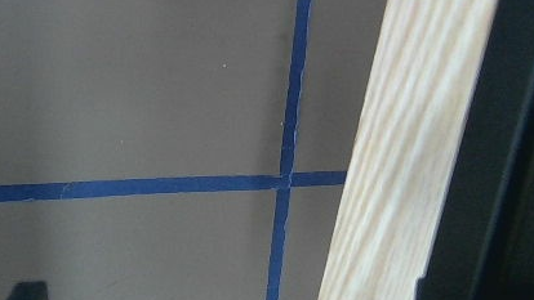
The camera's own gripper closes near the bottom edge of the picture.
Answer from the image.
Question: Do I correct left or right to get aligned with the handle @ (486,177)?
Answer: Right.

